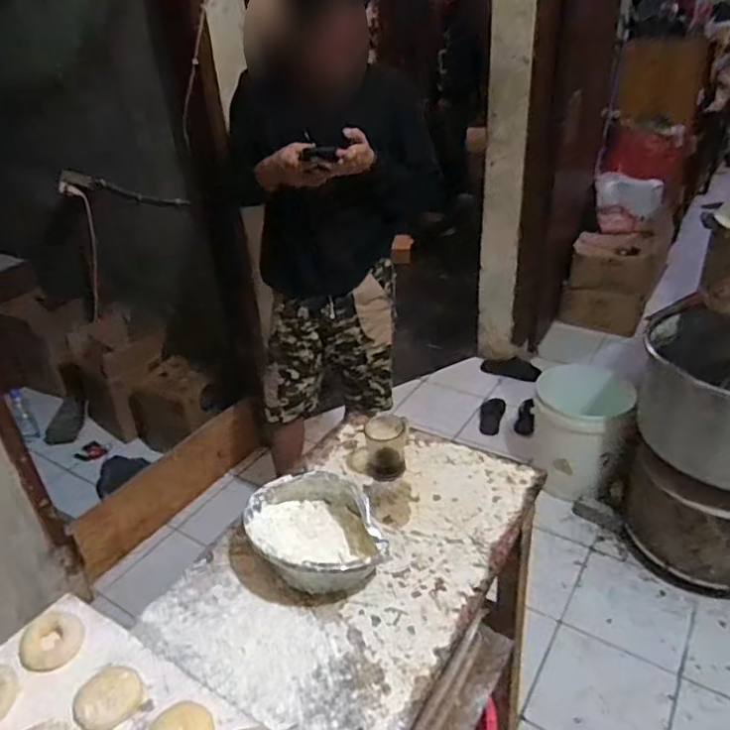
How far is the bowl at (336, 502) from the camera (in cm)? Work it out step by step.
Edges: (246, 534), (383, 534)
Real span ≈ 19.4 cm
Span in the image = 383 - 246 = 137 px
Focal length ≈ 600 px
Depth = focal length * real span / span in the image = 600 * 19.4 / 137 = 85.0 cm
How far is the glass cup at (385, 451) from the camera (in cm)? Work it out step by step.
Edges: (385, 413), (385, 481)
Real span ≈ 11.5 cm
Span in the image = 481 - 413 = 68 px
Depth = focal length * real span / span in the image = 600 * 11.5 / 68 = 101.5 cm
